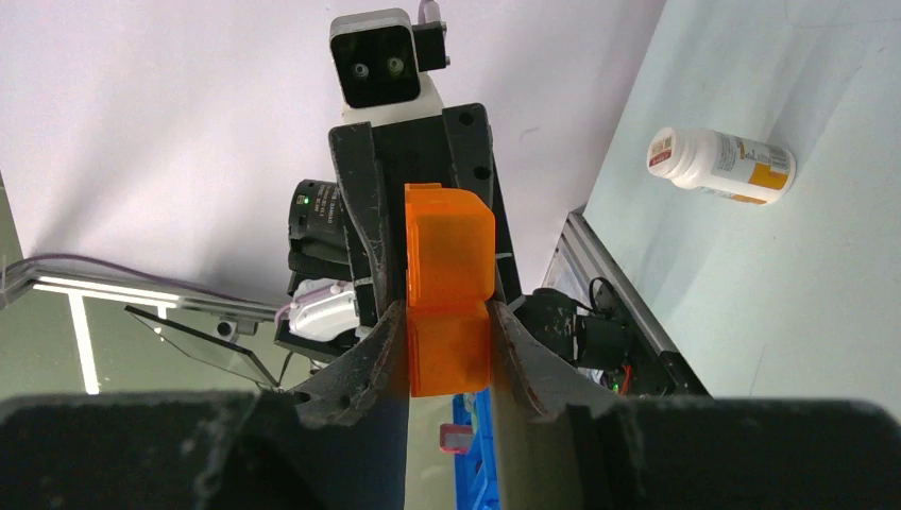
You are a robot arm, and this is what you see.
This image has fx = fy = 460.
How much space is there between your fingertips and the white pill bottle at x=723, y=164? It's 0.306 m.
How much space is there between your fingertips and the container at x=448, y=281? It's 0.033 m.
